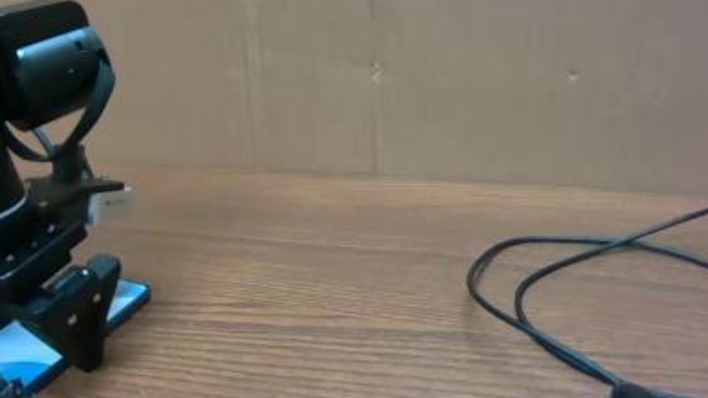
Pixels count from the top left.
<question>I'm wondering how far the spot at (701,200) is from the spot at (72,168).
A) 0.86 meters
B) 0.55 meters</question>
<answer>B</answer>
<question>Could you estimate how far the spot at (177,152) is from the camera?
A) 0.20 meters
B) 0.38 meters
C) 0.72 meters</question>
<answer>C</answer>
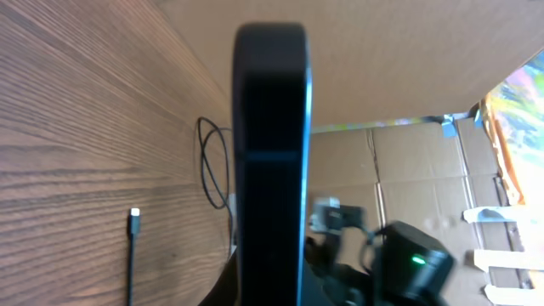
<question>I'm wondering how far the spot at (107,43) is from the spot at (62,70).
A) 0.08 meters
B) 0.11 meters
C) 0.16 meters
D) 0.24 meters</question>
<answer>A</answer>
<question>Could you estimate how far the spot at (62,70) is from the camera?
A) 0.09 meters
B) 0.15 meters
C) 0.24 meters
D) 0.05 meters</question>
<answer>C</answer>
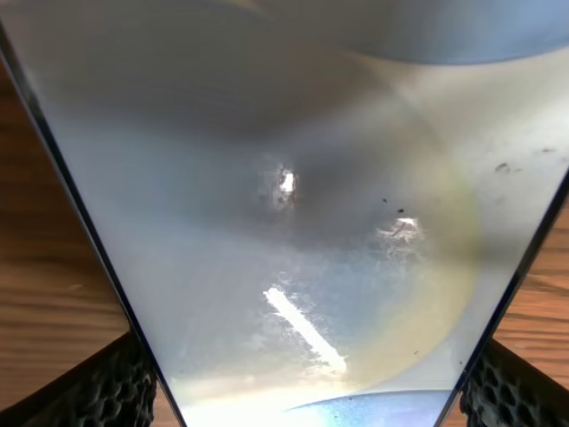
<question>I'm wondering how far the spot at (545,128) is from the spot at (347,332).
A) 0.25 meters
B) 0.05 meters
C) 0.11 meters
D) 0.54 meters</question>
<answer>B</answer>
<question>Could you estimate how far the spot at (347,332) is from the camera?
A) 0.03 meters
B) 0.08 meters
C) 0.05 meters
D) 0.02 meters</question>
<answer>B</answer>
